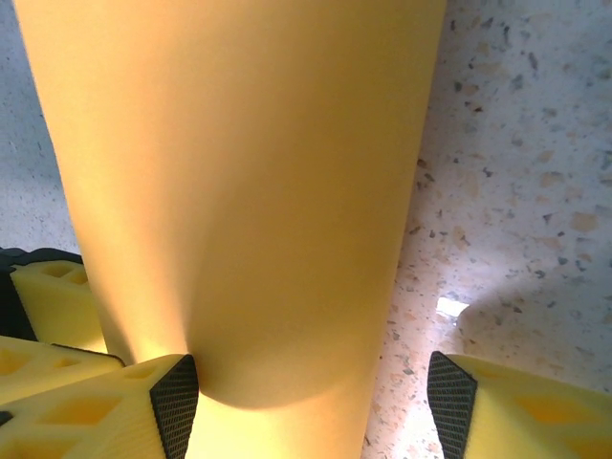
Operator: fingertips to the rounded paper at 239,191 under 4.6 in?
Robot: Yes
